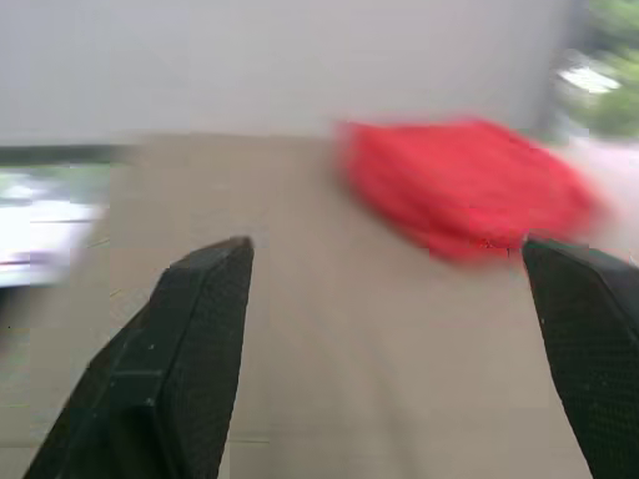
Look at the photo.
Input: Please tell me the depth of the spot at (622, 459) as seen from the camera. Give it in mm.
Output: 65 mm.
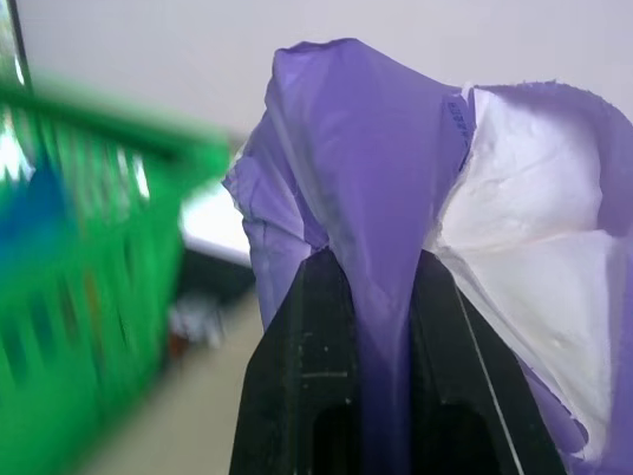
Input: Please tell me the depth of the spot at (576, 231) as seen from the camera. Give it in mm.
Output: 114 mm.
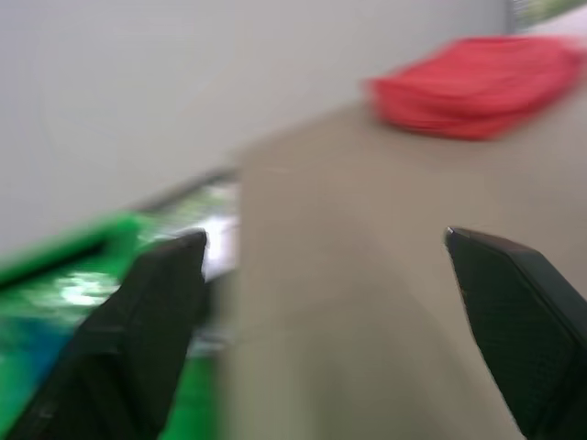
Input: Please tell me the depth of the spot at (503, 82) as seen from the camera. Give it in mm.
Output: 427 mm.
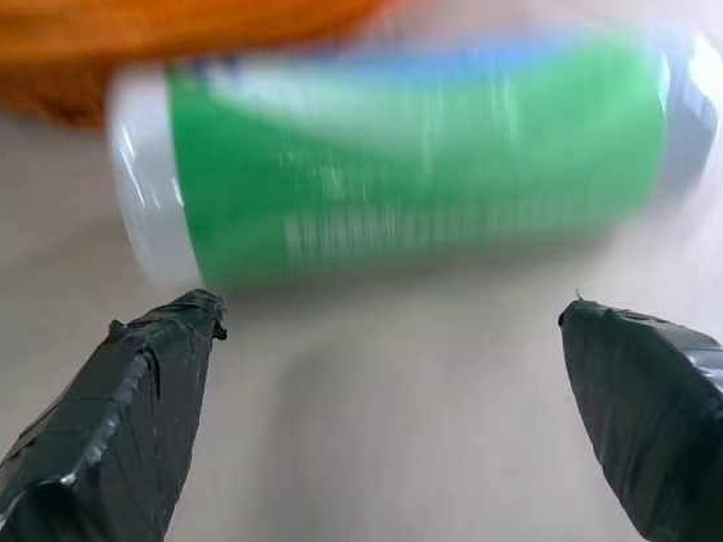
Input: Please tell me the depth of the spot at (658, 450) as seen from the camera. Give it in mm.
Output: 72 mm.
